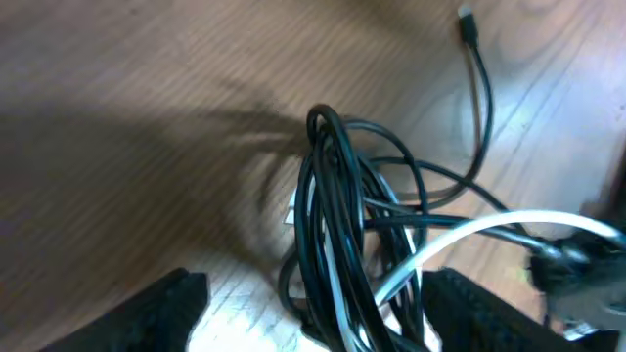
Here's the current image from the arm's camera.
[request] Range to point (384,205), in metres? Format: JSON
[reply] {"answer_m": 0.158}
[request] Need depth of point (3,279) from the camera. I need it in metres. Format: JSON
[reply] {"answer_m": 0.116}
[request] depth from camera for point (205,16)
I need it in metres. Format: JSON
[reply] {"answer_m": 0.162}
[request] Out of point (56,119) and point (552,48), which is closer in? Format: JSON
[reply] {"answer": "point (56,119)"}
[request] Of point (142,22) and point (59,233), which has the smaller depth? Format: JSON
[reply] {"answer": "point (59,233)"}
